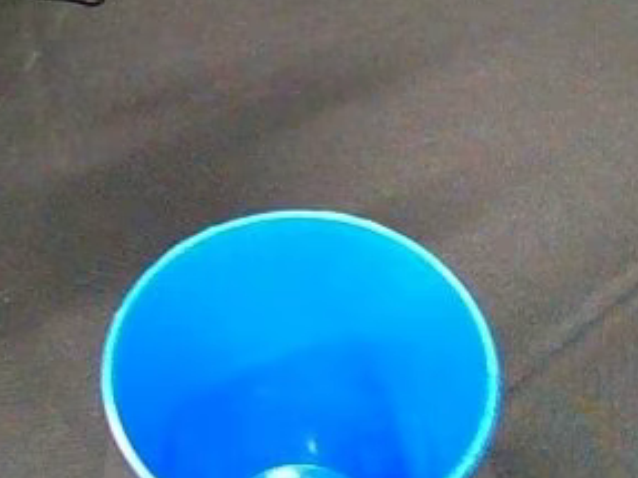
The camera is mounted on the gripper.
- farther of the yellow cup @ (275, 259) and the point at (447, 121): can't see any yellow cup
- more distant of the point at (87, 163) / the point at (210, 261): the point at (87, 163)
- can see the blue cup: yes
